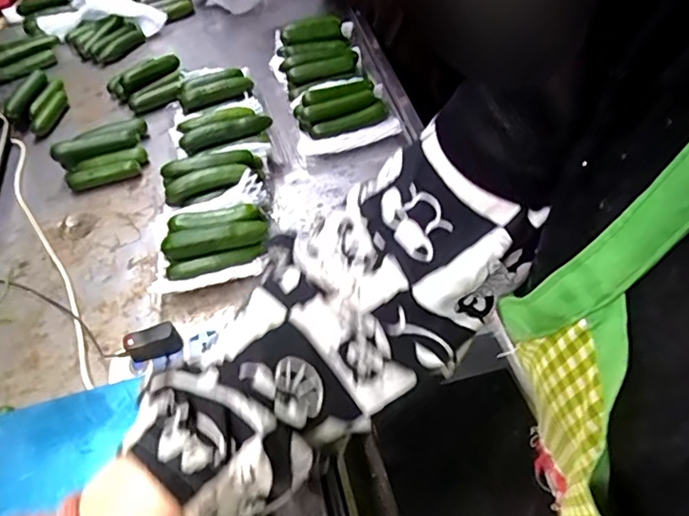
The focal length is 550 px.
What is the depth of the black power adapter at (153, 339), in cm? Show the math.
Opposite edges: (126, 352), (180, 334)
Real span ≈ 6.3 cm
Span in pixels = sqrt((180 - 126)^2 + (352 - 334)^2) = 57 px
Distance = focal length * real span / span in pixels = 550 * 6.3 / 57 = 60.8 cm
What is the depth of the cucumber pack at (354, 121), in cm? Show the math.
Opposite edges: (298, 146), (401, 125)
Real span ≈ 16.9 cm
Span in pixels = sqrt((401 - 298)^2 + (146 - 125)^2) = 105 px
Distance = focal length * real span / span in pixels = 550 * 16.9 / 105 = 88.5 cm
